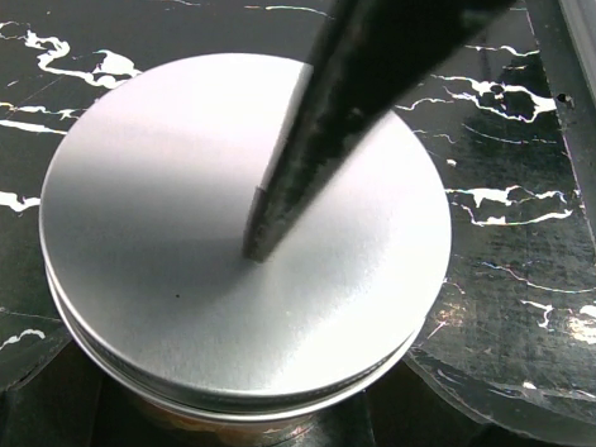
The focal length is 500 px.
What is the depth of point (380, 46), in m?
0.043
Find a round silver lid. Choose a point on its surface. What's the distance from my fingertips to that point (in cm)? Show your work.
Where the fingertips would meet: pixel (238, 334), depth ≈ 14.9 cm
Round silver lid: pixel (155, 176), depth ≈ 9.9 cm
Forward = object depth − fingertip depth = 9.9 − 14.9 = -5.0 cm
Right of the fingertips ≈ -1.6 cm
Down from the fingertips ≈ -3.8 cm
Distance = √(forward² + right² + down²) = √((-5.0)² + (-1.6)² + (-3.8)²) = 6.5 cm
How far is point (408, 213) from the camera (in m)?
0.098
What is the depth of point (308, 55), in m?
0.229
